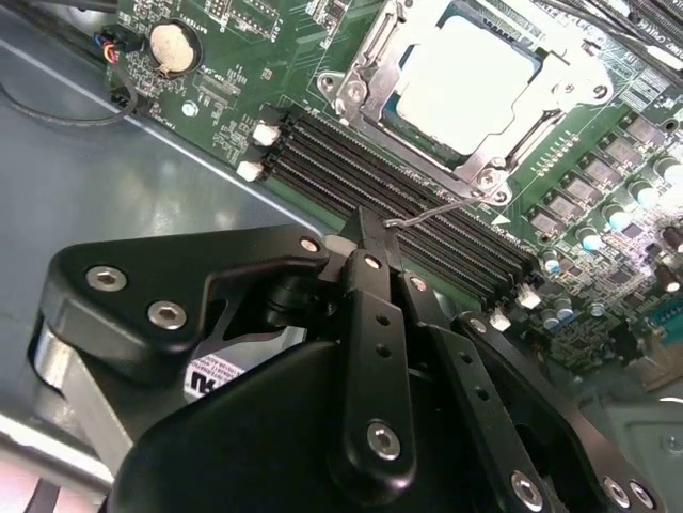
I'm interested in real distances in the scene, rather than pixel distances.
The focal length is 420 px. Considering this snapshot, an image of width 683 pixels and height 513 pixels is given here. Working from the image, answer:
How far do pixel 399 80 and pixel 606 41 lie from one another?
7.7 cm

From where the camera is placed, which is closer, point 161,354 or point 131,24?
point 161,354

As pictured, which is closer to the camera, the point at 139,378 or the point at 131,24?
the point at 139,378

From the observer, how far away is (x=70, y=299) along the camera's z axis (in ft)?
0.220

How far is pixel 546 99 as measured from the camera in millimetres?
166

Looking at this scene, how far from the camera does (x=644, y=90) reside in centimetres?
16.3

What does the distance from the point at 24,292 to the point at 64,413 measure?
69 mm

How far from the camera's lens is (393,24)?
0.533 ft

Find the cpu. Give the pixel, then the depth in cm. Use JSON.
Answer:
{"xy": [464, 75], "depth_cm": 16.5}

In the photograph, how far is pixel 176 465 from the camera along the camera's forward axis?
0.180 feet

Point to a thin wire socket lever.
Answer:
(439,211)

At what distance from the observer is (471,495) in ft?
0.227

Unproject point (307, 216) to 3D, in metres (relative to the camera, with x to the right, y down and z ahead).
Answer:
(-0.017, -0.019, 0.223)

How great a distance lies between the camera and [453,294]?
23.4 cm

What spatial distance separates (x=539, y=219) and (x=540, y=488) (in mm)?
149

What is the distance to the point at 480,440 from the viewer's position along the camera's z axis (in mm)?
73

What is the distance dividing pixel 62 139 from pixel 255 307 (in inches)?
5.21

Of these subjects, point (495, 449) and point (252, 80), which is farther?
point (252, 80)

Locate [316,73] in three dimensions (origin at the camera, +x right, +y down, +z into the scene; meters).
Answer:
(-0.010, -0.079, 0.184)
